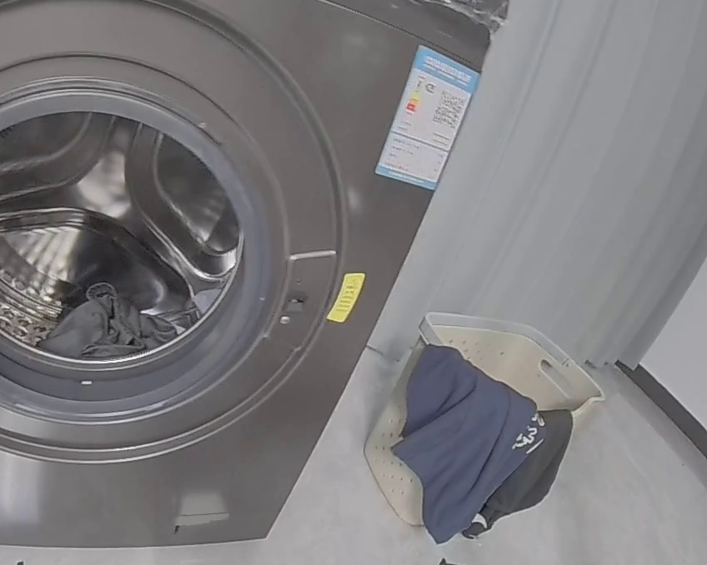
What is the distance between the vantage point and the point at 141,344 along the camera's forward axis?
0.52 m

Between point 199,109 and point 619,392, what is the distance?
2.24 metres

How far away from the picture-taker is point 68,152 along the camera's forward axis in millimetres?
488

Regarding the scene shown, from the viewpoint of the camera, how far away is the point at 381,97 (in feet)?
1.14

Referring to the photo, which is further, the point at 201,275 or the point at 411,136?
the point at 201,275

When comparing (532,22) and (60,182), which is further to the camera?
(532,22)

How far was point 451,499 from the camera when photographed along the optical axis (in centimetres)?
65.8

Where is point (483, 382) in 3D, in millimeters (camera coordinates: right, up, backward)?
(202, -146, -657)

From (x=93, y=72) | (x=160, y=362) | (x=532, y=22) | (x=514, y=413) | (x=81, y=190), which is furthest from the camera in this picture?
(x=532, y=22)

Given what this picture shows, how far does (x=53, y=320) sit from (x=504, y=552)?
1004 mm

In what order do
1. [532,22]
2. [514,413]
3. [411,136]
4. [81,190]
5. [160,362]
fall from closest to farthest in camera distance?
[411,136] < [160,362] < [81,190] < [514,413] < [532,22]

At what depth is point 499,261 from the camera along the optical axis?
4.388 feet

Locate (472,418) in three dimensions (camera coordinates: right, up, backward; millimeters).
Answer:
(183, -196, -637)

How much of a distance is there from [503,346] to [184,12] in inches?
36.73

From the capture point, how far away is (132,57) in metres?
0.26

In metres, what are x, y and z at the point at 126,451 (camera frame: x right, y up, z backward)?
(-0.251, -0.189, -0.414)

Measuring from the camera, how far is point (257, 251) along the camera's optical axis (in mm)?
369

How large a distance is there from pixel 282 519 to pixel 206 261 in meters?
0.48

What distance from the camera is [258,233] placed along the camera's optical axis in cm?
36.1

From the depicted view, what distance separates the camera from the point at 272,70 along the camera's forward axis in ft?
1.00

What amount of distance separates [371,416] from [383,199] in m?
0.79

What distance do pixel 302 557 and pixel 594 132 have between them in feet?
4.36

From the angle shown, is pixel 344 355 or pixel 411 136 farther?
pixel 344 355
